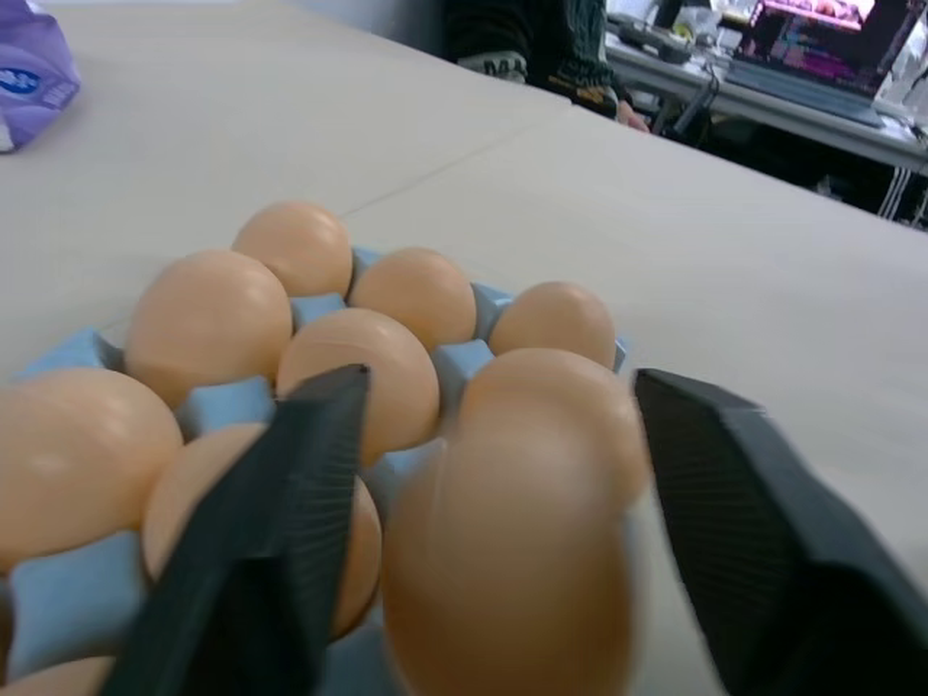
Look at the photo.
How far is the egg @ 210,322 from where the picture was taken? Round it.
6 in.

What's the minimum gripper opening that fits around the egg @ 210,322? Round it.
2 in.

